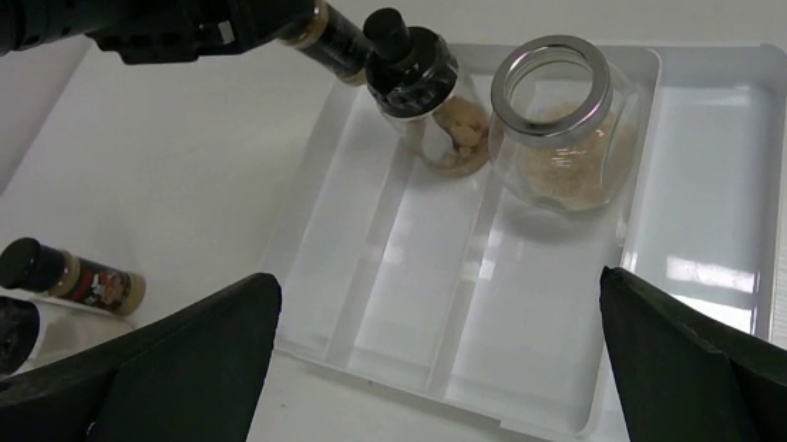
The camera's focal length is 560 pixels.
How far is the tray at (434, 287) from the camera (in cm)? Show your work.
Actual size ~ 36.4 cm
Edge pixels: (276, 225), (775, 258)
Size in the image = sqrt((775 - 276)**2 + (258 - 225)**2) = 500 px
Depth = focal length * actual size / size in the image = 560 * 36.4 / 500 = 40.8 cm
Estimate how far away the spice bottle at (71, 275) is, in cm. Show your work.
Actual size ~ 3.5 cm
Edge pixels: (66, 300), (76, 258)
Size in the image = sqrt((76 - 66)**2 + (300 - 258)**2) = 43 px
Depth = focal length * actual size / size in the image = 560 * 3.5 / 43 = 45.6 cm
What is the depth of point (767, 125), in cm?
37.7
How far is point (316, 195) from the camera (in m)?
0.478
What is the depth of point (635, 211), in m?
0.381
